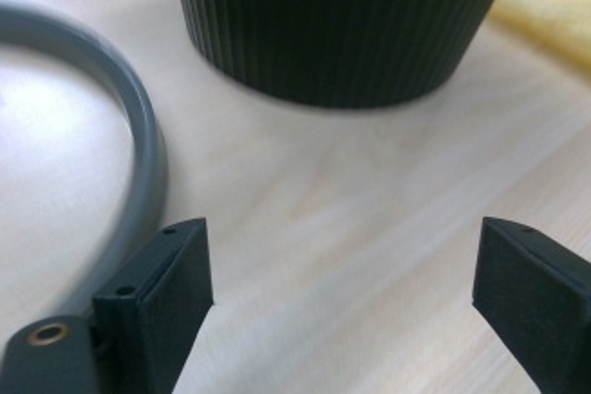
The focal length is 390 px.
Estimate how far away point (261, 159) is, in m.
0.204
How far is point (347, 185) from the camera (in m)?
0.202
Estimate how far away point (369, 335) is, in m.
0.159
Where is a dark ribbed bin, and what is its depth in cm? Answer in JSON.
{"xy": [329, 53], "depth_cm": 20.1}
